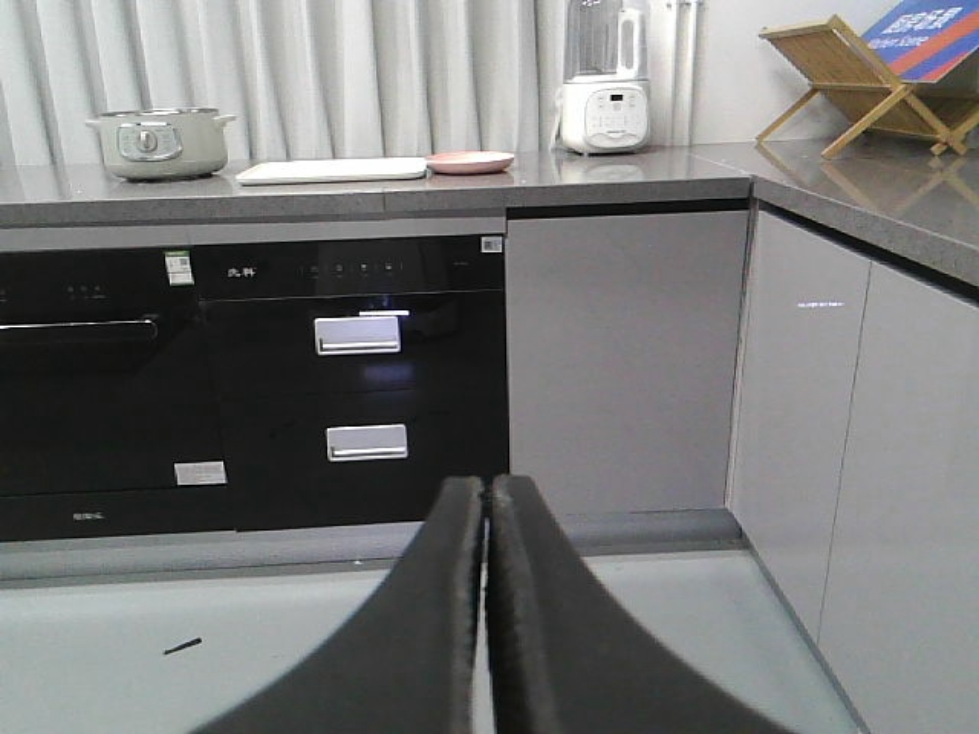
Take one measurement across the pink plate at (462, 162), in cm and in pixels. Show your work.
Physical size ≈ 17.8 cm
Endpoints: (427, 162), (510, 162)
Size in the image = 510 - 427 = 83 px
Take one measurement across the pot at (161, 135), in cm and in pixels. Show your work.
Physical size ≈ 13.5 cm
Endpoints: (160, 109), (163, 177)
Size in the image = √((163 - 160)² + (177 - 109)²) = 68 px
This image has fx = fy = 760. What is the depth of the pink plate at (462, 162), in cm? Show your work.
Distance = focal length × physical size / size in the image = 760 × 17.8 / 83 = 163.0 cm
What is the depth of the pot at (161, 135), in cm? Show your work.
Distance = focal length × physical size / size in the image = 760 × 13.5 / 68 = 150.9 cm
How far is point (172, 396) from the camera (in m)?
1.53
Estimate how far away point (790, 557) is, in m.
1.33
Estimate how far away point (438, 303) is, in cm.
148.7
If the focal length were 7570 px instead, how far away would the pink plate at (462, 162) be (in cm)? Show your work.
Distance = focal length × physical size / size in the image = 7570 × 17.8 / 83 = 1623.4 cm
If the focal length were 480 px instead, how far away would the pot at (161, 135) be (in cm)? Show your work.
Distance = focal length × physical size / size in the image = 480 × 13.5 / 68 = 95.3 cm
